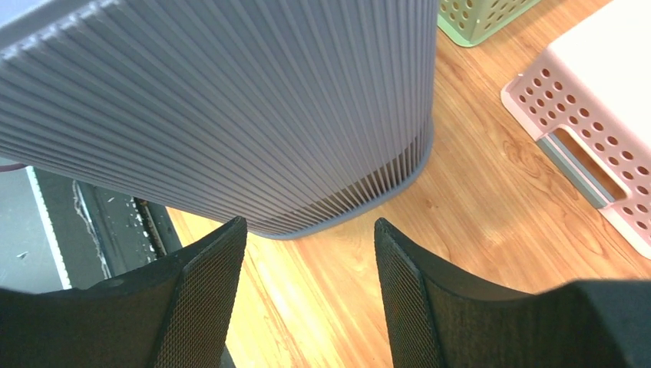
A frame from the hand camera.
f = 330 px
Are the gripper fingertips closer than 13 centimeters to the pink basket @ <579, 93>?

nope

